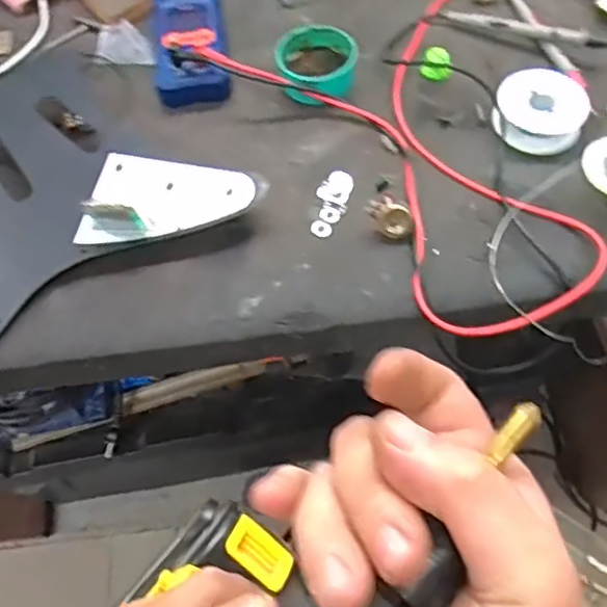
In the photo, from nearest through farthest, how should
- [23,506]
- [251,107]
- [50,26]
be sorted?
[251,107]
[50,26]
[23,506]

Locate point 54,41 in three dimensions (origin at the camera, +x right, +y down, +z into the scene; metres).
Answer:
(-0.213, -0.225, 0.543)

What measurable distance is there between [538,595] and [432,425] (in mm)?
68

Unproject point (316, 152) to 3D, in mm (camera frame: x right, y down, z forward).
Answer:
(10, -114, 476)

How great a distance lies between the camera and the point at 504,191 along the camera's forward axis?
17.77 inches

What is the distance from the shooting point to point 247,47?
0.56 m

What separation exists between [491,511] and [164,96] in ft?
1.36

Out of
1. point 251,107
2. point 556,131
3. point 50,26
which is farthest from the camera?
point 50,26

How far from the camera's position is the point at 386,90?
49.4 cm

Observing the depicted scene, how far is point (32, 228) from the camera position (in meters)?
0.43

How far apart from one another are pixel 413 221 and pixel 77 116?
27.2 cm

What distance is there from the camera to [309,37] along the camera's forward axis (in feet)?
1.65

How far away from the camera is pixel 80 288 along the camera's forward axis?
1.410 feet

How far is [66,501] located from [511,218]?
0.92 metres

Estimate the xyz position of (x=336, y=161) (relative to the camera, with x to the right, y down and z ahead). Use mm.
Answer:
(24, -106, 471)

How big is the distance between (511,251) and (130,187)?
10.42 inches

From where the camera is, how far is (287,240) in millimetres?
437

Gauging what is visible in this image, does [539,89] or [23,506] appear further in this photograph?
[23,506]

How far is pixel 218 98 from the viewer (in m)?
0.51

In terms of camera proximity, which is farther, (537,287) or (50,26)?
(50,26)

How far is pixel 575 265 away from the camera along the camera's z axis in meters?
0.42

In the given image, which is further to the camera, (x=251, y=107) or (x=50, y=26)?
(x=50, y=26)

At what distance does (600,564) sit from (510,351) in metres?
0.36
